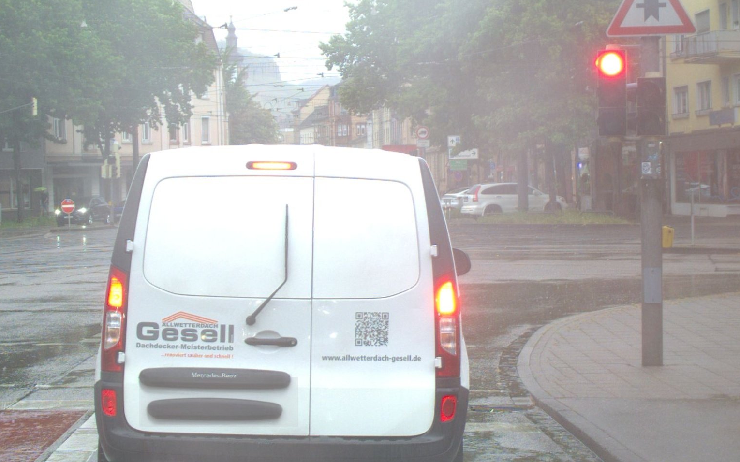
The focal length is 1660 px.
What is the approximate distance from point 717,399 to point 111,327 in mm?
6480

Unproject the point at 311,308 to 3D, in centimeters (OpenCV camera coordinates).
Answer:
(-26, 34, 742)

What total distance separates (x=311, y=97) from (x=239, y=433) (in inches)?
60.2

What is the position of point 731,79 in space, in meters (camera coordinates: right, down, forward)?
(2.68, -1.11, 12.38)

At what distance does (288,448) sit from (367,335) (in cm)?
61

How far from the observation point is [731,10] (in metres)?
12.4

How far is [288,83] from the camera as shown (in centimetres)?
739

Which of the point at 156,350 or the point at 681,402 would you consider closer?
the point at 156,350

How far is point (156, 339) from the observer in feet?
24.4

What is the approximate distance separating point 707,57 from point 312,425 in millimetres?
6091

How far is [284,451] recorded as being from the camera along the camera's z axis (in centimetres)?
736

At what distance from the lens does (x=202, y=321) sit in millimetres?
7435

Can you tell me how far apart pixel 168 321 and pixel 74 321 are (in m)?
0.42

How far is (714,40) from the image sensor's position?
1525 cm

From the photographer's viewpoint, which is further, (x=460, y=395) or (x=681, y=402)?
(x=681, y=402)

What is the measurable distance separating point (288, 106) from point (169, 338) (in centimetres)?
116

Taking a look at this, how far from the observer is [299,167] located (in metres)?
7.51

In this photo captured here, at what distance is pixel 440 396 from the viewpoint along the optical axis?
7.45 metres

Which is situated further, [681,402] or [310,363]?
[681,402]

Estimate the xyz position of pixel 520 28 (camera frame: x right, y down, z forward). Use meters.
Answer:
(5.60, -7.52, 61.97)

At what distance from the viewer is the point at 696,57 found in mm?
12434
